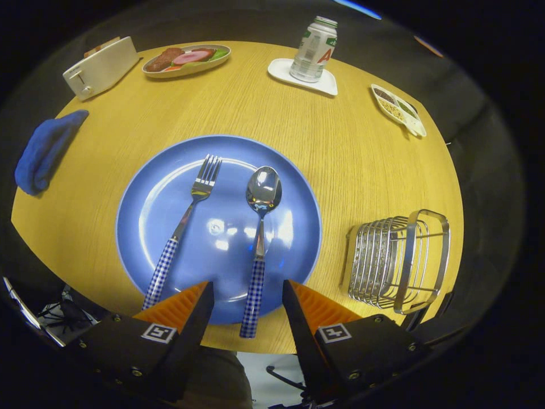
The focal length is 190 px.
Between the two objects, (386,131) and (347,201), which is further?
(386,131)

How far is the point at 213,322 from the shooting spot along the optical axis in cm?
13.4

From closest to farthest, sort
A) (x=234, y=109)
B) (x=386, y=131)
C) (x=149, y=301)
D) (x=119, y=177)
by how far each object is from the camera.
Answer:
(x=149, y=301) → (x=119, y=177) → (x=234, y=109) → (x=386, y=131)

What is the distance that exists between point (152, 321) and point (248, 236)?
13.2 cm

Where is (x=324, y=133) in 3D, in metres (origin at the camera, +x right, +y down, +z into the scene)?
(0.080, -0.121, 0.252)

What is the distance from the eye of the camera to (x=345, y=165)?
0.242m

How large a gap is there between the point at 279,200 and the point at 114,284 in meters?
0.234

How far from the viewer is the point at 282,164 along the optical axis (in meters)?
0.196

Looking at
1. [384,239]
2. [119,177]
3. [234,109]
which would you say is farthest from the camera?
[234,109]

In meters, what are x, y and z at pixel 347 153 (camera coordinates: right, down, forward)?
(0.111, -0.086, 0.249)

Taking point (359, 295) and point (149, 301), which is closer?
point (149, 301)

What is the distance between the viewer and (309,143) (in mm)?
242

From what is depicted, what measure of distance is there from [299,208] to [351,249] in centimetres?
8.4

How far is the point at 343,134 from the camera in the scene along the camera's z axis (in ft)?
0.848

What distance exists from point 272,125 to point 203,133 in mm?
96

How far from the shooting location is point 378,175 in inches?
9.81

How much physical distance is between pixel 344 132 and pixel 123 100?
1.330 ft

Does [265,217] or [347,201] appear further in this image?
[347,201]

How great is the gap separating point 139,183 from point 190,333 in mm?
168

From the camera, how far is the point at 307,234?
18.6 cm

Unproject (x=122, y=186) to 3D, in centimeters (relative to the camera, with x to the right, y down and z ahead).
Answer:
(-18.6, -3.0, 17.8)

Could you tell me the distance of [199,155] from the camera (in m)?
0.190

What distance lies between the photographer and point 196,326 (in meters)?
0.084
